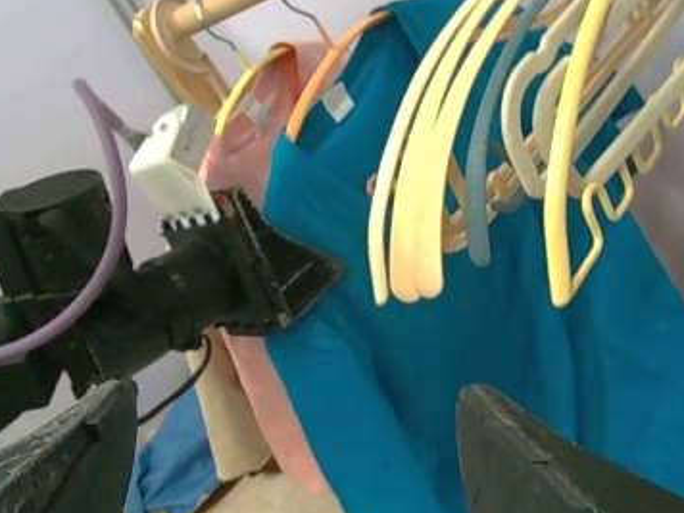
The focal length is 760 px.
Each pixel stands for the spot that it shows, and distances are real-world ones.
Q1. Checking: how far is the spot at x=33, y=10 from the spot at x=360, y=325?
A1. 0.733 meters.

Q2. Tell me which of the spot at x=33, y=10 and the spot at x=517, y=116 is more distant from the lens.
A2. The spot at x=33, y=10.

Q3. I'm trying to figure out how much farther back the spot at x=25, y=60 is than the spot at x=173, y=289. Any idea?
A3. 0.556 meters.

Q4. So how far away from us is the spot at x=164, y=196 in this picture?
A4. 0.474 meters.

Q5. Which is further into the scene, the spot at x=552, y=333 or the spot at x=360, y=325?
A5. The spot at x=552, y=333.

